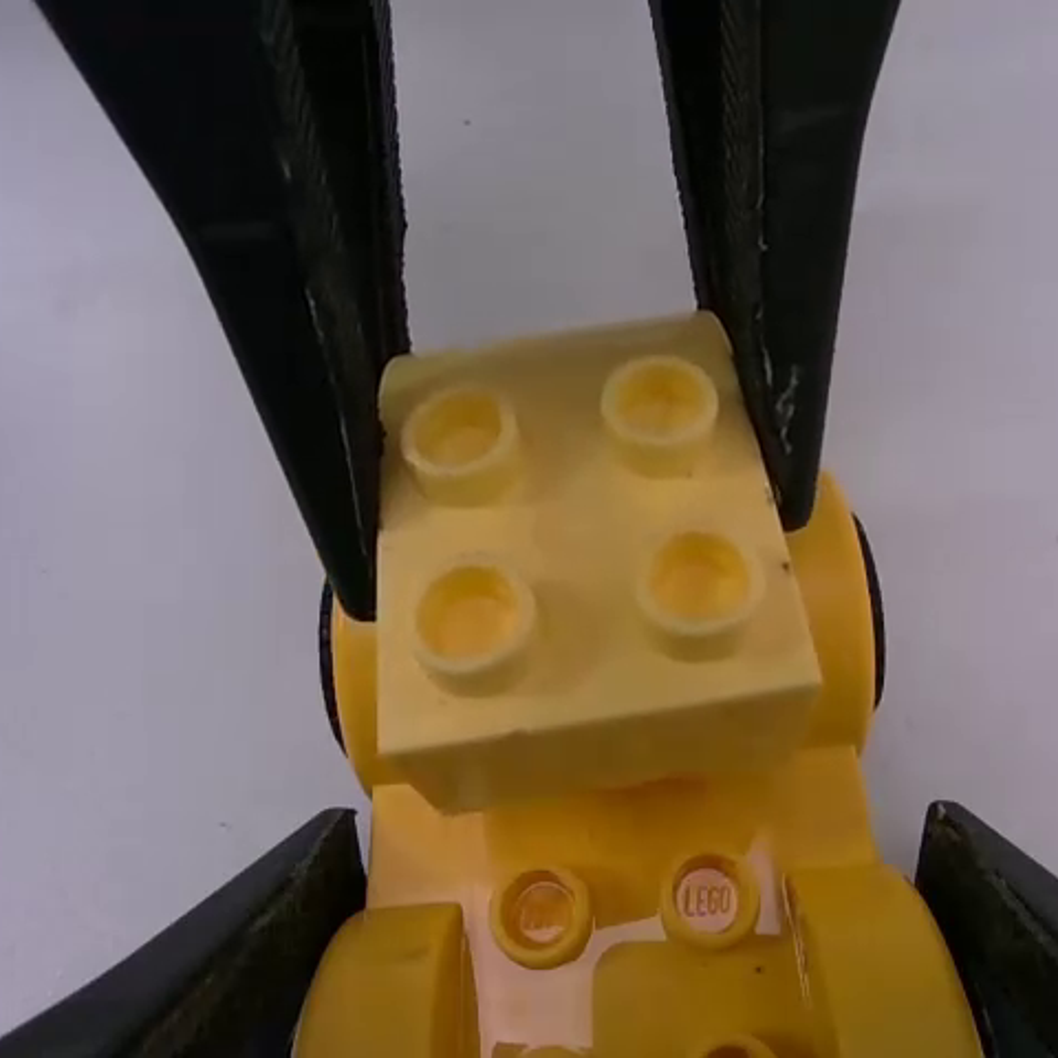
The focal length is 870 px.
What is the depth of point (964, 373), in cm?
14.2
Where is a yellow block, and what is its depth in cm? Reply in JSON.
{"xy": [596, 627], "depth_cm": 7.2}
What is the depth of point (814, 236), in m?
0.068
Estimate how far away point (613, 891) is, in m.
0.083
